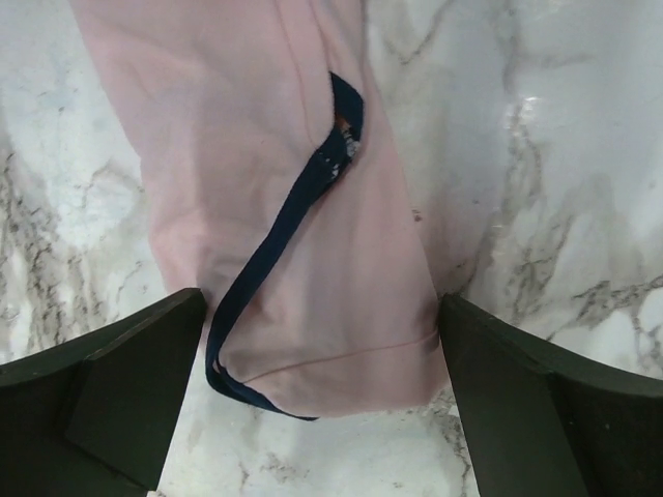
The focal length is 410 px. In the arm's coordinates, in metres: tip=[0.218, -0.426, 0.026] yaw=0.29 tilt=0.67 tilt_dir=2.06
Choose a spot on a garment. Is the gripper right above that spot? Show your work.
Garment: pixel (218, 85)
Where the gripper would land: (316, 304)
Gap right in the picture ~ -0.031 m
Gap up in the picture ~ 0.076 m
Picture right, in the arm's axes = (cos(yaw), sin(yaw)) = (cos(0.29), sin(0.29)) = (0.958, 0.286)
Picture up, in the arm's axes = (-sin(yaw), cos(yaw)) = (-0.286, 0.958)
Move = gap right * picture right + gap up * picture up = -0.031 * (0.958, 0.286) + 0.076 * (-0.286, 0.958) = (-0.051, 0.064) m
Target = tip + move = (0.218, -0.426) + (-0.051, 0.064) = (0.167, -0.362) m
Distance to move = sqrt((-0.051)**2 + 0.064**2) = 0.082 m
Lined up (within 0.02 m)? 0.082 >= 0.02, so no
